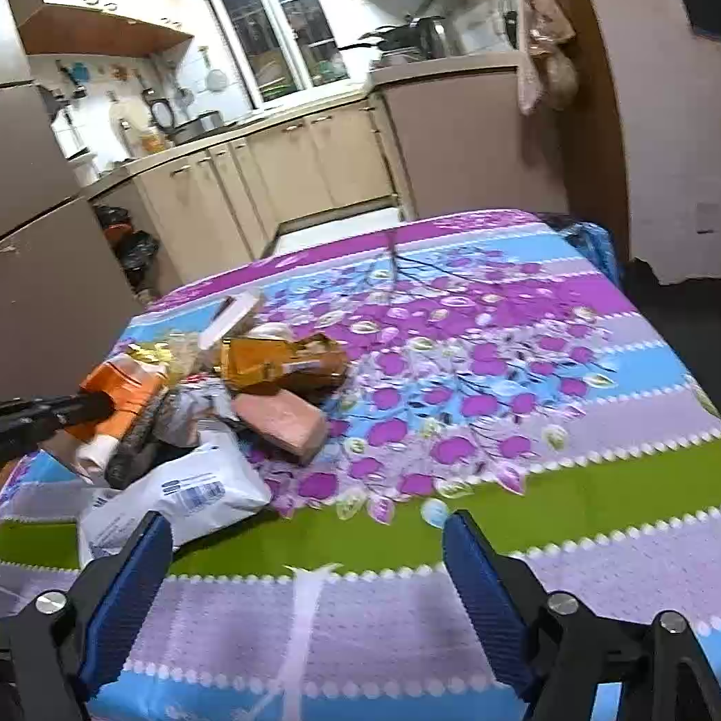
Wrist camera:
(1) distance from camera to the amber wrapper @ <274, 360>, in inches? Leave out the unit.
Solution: 10.4
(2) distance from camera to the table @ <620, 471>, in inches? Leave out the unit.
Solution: 6.9
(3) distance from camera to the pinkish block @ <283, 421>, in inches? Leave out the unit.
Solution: 9.7
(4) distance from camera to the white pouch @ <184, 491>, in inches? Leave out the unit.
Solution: 8.5
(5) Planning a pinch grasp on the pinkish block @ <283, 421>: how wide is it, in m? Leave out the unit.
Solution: 0.034
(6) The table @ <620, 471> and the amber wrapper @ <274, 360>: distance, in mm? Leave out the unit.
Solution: 212
